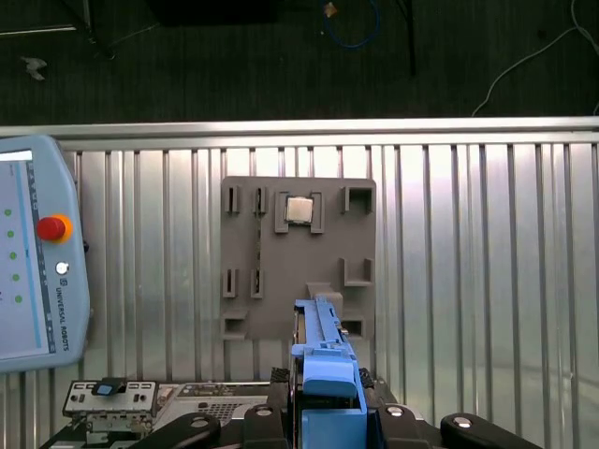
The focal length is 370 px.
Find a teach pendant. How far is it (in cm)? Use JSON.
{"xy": [37, 271], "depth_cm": 46.2}
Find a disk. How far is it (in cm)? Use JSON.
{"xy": [323, 359], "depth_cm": 12.0}
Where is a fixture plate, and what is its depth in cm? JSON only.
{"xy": [299, 263], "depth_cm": 49.4}
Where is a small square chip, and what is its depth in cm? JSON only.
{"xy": [298, 210], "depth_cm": 48.4}
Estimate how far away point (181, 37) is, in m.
1.330
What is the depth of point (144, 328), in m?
0.499
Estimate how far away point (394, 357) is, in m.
0.504
